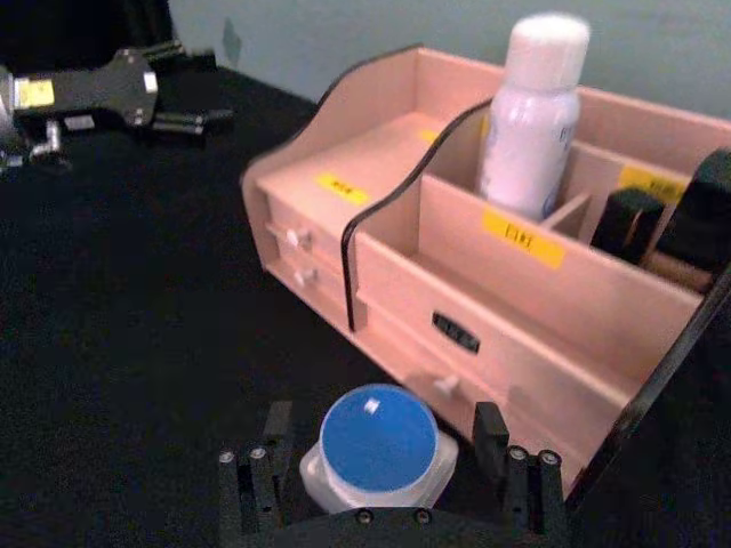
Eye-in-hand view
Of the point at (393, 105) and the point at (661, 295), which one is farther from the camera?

The point at (393, 105)

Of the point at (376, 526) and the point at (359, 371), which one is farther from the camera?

The point at (359, 371)

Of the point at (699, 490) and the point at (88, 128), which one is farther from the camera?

The point at (88, 128)

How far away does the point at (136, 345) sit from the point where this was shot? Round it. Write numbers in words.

Thirty-three centimetres

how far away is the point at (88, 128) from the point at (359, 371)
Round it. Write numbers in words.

Twenty-seven centimetres

